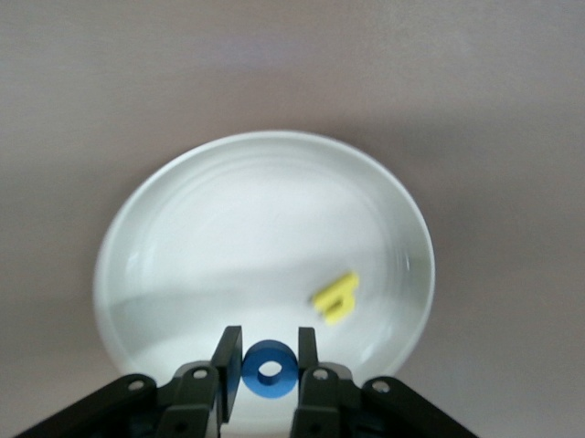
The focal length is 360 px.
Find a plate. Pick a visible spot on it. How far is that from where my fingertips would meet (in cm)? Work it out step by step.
Where the fingertips would meet: at (271, 349), depth ≈ 16.4 cm
Plate: at (228, 239), depth ≈ 21.4 cm
Ahead = object depth − fingertip depth = 21.4 − 16.4 = 5.0 cm
Right of the fingertips ≈ -2.9 cm
Down from the fingertips ≈ -4.8 cm
Distance = √(ahead² + right² + down²) = √(5.0² + (-2.9)² + (-4.8)²) = 7.5 cm
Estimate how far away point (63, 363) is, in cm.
23.1
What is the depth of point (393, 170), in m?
0.22
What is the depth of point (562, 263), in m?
0.26
